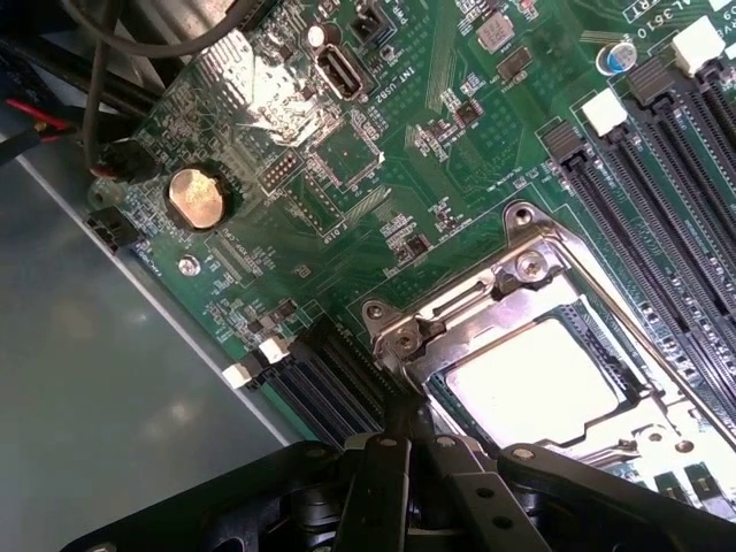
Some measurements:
Q: Looking at the round coin battery and the cpu, which would be longer if you measured them in real life?
A: The cpu.
Q: Express, in the camera's frame, the shift needed to bring the green motherboard @ x=461, y=174 to the location of the board @ x=346, y=161: left/right, up/down, forward/back. (in mm)
A: 33 millimeters to the left, 5 millimeters up, 7 millimeters forward.
Q: Pick the round coin battery as your reference: is the socket to the left or to the right in the frame?
A: Right.
Q: With the cpu as the goal, is the required motion of the round coin battery to the left or to the right in the image?
A: Right.
Q: In the image, does the round coin battery appear up or down from the socket?
A: Up.
Q: Considering only the vertical axis of the image, is the board @ x=346, y=161 down or up from the cpu?
A: Up.
